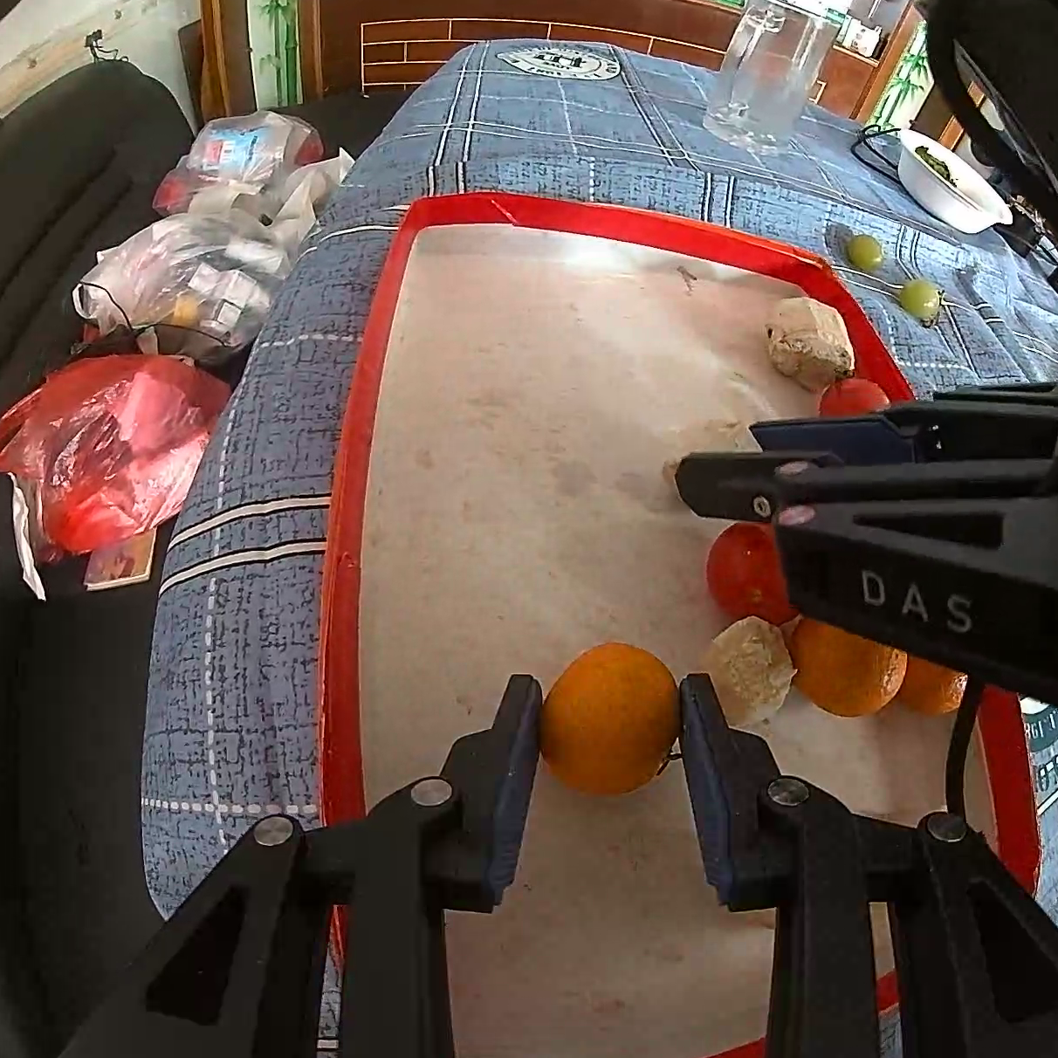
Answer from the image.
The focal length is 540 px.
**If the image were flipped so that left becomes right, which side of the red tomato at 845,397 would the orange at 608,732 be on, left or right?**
right

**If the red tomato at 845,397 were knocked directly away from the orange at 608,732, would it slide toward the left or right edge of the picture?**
right

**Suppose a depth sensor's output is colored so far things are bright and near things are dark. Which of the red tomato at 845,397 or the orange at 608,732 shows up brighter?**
the red tomato

